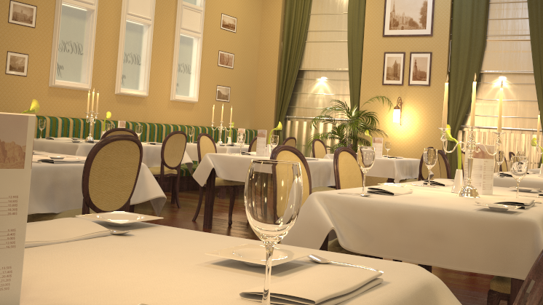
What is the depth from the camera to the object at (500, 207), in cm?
271.0
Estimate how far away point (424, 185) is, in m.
3.85
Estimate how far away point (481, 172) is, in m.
3.52
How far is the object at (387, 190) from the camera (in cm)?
323.8
